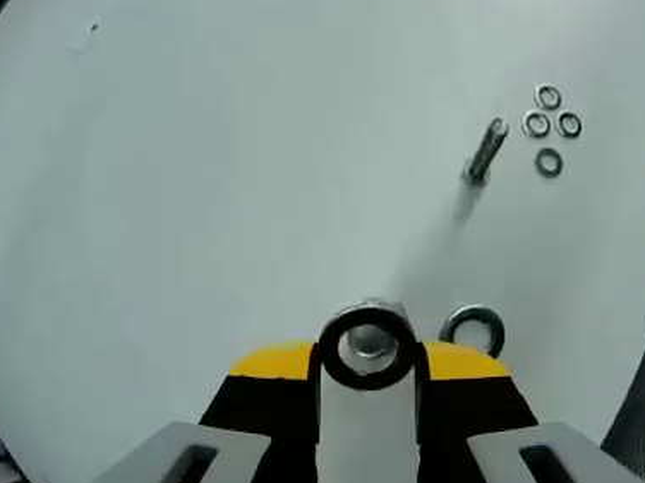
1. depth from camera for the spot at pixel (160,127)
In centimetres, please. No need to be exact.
about 25 centimetres
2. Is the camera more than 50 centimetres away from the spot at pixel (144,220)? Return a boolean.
false
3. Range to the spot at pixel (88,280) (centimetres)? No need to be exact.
about 24 centimetres
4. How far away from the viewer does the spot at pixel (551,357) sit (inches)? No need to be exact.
about 7 inches
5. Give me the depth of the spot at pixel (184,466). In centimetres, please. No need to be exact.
about 6 centimetres
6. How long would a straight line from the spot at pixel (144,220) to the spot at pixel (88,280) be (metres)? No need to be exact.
about 0.08 metres
